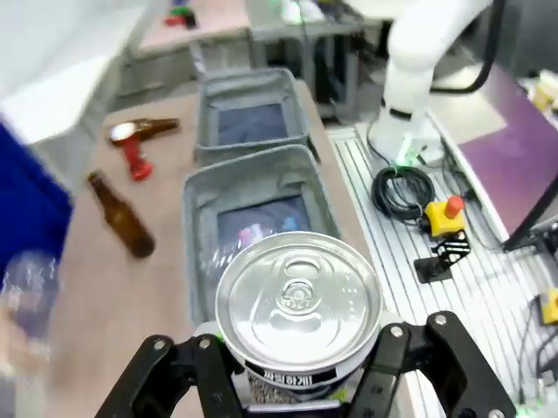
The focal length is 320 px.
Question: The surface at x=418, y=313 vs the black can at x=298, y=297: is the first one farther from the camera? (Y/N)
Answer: Y.

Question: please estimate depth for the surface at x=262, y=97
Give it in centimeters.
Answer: 76.5 centimeters.

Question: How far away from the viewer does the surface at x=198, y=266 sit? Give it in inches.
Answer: 17.8 inches.

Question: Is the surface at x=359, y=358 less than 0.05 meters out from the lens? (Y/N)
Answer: N.

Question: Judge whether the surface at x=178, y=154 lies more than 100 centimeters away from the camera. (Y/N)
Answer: N.

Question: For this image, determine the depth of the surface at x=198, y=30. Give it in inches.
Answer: 55.3 inches.

